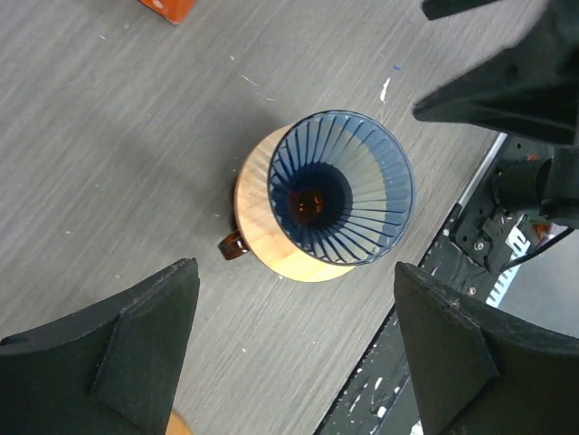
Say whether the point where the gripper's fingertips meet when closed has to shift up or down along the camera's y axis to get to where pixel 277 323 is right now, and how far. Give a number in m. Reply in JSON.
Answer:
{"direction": "down", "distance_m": 0.086}

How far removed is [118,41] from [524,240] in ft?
1.67

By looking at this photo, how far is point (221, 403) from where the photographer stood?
37.0 cm

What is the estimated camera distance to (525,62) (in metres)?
0.14

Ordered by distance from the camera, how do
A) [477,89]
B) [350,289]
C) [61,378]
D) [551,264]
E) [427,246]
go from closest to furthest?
[61,378], [477,89], [350,289], [427,246], [551,264]

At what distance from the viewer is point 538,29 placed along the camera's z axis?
0.414ft

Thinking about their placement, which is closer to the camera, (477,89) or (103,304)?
(103,304)

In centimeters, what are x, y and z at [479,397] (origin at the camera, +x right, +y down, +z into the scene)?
(3.9, 3.7, 7.7)

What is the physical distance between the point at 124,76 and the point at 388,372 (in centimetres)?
39.6

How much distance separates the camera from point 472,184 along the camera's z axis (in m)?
0.47

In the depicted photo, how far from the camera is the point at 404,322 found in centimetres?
13.1

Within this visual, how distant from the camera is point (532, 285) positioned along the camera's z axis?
1.637ft

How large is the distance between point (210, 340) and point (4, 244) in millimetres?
185

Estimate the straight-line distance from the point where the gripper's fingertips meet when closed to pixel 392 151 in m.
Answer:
0.13

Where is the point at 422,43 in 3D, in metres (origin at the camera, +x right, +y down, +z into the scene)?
(0.150, -0.196, 0.434)

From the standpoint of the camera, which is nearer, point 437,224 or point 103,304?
point 103,304

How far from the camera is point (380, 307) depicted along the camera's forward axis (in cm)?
42.5

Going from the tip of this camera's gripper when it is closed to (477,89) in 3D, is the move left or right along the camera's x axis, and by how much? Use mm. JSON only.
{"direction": "right", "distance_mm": 78}

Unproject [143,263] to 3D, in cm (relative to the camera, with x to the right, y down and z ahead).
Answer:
(-12.7, 4.0, 34.3)

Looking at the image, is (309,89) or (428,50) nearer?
(309,89)

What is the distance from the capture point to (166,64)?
1.132ft

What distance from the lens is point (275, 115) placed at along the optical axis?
0.38m

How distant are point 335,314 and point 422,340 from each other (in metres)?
0.30

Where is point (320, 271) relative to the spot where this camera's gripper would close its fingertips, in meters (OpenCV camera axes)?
(0.022, 0.022, 0.145)

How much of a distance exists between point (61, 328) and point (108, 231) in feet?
0.89

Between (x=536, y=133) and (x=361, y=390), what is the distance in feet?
1.08

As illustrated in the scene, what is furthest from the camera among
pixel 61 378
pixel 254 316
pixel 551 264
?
pixel 551 264
